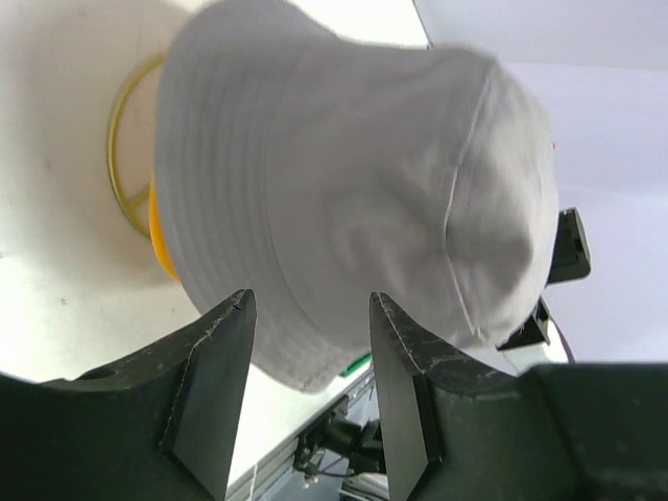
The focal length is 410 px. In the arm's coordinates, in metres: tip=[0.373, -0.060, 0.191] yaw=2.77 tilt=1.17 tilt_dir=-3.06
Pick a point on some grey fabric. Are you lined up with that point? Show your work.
Grey fabric: at (332, 171)
Where the gripper would land if lowered vertically: (26, 223)
Offset right in the image ≈ 0.041 m
Offset up in the image ≈ 0.036 m
Image right, in the arm's axes = (cos(yaw), sin(yaw)) = (cos(2.77), sin(2.77)) = (-0.932, 0.363)
Image up, in the arm's axes = (-sin(yaw), cos(yaw)) = (-0.363, -0.932)
Move = offset right × image right + offset up × image up = 0.041 × (-0.932, 0.363) + 0.036 × (-0.363, -0.932) = (-0.051, -0.019) m
Goal = tip + move = (0.373, -0.060) + (-0.051, -0.019) = (0.322, -0.079) m
Length of the move = √((-0.051)² + (-0.019)²) = 0.054 m
Lined up (within 0.02 m)? 0.054 ≥ 0.02, so no
